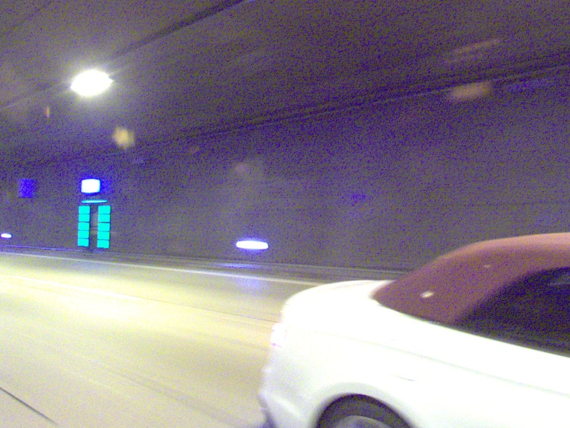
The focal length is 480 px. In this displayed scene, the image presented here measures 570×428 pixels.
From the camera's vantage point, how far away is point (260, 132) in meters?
14.5

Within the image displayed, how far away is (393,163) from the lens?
11512 millimetres

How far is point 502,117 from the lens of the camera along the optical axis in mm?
9866

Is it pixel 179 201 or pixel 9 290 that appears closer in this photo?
pixel 9 290

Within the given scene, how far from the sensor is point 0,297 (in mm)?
10268

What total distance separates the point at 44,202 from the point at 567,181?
23652 mm

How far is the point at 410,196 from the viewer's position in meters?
11.2

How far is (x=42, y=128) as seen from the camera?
56.3 feet

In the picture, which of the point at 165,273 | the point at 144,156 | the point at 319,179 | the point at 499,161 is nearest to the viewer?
the point at 499,161

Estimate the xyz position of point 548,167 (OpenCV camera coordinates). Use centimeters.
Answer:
(514, -89, 928)

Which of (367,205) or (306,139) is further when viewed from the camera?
(306,139)

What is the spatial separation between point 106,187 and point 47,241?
6.16 metres

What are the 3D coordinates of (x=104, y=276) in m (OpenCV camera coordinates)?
(-5.29, 1.77, 14.24)

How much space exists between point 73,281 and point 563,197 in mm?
11881

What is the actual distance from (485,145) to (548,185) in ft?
4.95

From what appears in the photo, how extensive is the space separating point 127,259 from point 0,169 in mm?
13026

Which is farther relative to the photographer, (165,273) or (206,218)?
(206,218)

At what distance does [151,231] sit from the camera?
60.5ft

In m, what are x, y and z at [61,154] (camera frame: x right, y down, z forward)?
(-10.08, -2.62, 21.99)

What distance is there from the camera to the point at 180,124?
15884 mm

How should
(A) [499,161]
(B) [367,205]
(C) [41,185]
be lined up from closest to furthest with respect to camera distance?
(A) [499,161] < (B) [367,205] < (C) [41,185]

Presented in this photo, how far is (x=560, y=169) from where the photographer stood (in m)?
9.11

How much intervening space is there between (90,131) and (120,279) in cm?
677
